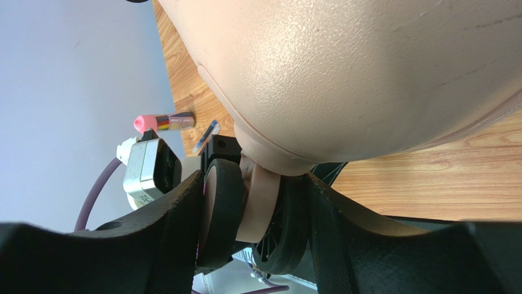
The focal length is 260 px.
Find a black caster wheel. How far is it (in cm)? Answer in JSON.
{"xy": [278, 251], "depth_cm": 12.2}
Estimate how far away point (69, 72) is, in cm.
59.3
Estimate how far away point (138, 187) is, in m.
0.185
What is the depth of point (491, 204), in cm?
22.8
